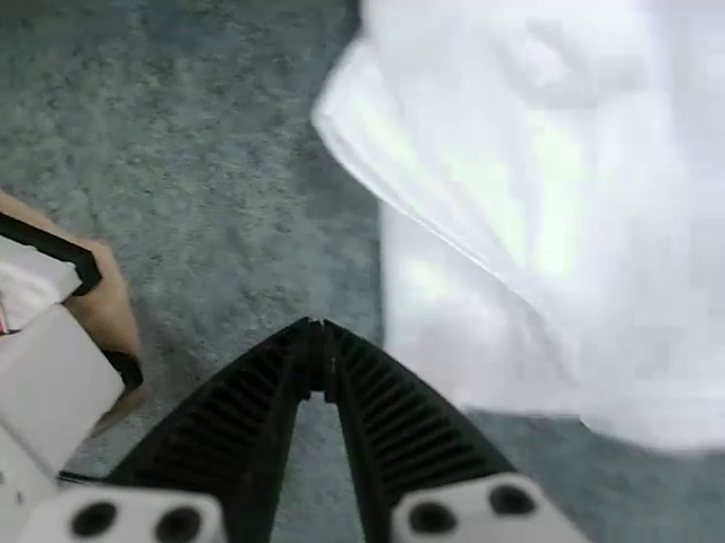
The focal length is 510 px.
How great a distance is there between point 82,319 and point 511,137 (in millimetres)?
183

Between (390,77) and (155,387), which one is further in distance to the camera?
(155,387)

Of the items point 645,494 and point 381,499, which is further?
point 645,494

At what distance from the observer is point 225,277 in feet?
0.644

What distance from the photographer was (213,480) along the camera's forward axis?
0.267ft

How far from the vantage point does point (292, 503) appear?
0.857ft

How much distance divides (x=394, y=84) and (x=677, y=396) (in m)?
0.162

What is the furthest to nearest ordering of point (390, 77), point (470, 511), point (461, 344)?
point (461, 344), point (390, 77), point (470, 511)

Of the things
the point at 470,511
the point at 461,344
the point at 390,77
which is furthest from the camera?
the point at 461,344

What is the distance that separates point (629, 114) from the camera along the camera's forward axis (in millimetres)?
152

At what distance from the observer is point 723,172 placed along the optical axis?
0.515ft

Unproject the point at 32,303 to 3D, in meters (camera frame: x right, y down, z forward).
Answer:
(-0.118, 0.014, 0.188)

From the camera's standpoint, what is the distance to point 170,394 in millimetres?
230

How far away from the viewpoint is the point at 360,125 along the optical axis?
162mm

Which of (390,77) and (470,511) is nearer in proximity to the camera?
(470,511)

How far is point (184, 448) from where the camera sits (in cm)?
8.8

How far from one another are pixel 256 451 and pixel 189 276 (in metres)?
0.122

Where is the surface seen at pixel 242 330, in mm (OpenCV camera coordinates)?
(-46, 27, 208)

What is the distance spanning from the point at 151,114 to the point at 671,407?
22.1 centimetres

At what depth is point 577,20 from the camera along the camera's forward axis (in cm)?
14.1

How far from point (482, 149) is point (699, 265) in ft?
0.278

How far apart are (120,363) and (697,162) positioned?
8.88 inches

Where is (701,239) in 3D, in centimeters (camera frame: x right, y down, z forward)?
(11.3, -0.8, 16.8)
